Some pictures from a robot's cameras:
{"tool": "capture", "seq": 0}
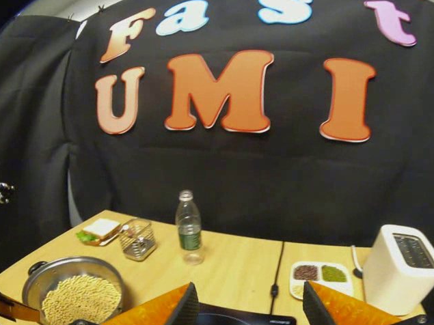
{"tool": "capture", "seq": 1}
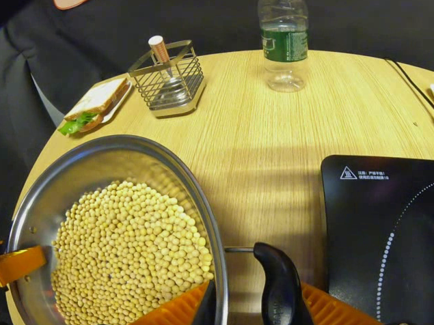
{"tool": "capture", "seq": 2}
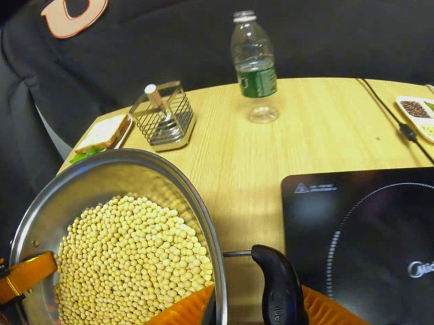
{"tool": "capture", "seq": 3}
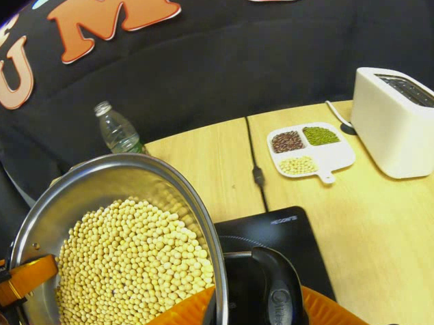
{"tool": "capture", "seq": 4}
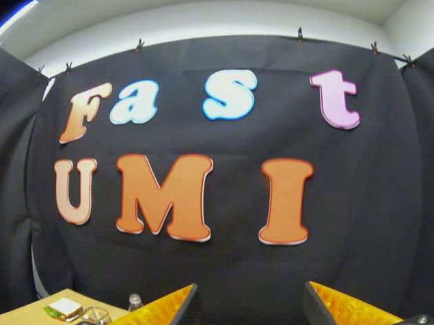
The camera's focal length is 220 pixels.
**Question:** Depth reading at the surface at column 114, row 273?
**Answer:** Approximately 25.9 inches

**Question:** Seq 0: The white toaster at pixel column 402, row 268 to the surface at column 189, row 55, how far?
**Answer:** Approximately 31.4 inches

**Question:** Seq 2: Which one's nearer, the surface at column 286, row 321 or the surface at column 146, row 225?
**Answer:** The surface at column 286, row 321

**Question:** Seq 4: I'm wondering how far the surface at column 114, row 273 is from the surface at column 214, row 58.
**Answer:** Approximately 39.0 inches

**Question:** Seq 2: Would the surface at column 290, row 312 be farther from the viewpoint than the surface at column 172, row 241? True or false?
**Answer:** False

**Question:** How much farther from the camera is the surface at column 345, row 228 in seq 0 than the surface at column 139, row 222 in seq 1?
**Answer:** 14.3 inches

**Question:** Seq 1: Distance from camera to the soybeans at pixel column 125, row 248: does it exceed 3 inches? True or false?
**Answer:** True

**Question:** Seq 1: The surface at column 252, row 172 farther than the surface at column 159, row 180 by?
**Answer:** Approximately 1.6 inches

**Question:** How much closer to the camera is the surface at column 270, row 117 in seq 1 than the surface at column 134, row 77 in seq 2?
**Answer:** 8.7 inches

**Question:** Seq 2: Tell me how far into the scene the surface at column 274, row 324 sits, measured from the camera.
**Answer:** Approximately 3.0 inches

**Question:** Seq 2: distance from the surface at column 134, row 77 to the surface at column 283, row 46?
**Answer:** Approximately 14.0 inches

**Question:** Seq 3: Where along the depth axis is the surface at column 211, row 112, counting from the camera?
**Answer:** Approximately 21.8 inches

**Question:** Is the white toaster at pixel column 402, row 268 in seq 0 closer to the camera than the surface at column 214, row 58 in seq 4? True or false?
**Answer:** True

